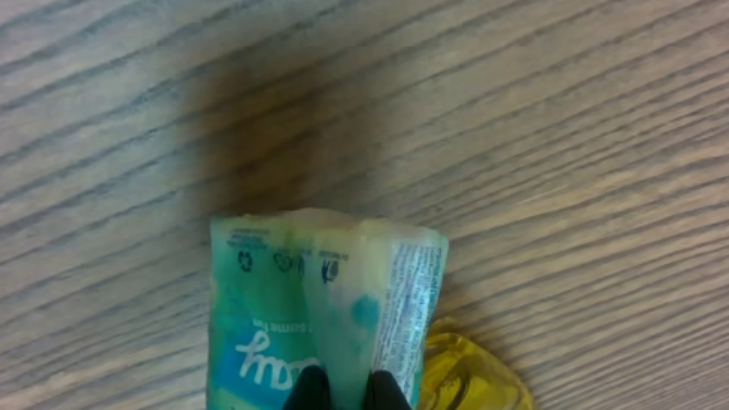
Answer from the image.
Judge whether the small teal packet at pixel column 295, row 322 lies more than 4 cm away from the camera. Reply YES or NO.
YES
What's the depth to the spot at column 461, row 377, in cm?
about 16.5 cm
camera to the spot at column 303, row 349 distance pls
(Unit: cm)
about 9.3 cm
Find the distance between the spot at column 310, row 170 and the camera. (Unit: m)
about 0.153 m
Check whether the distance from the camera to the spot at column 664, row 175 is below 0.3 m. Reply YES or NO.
YES
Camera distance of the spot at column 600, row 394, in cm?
about 20.7 cm
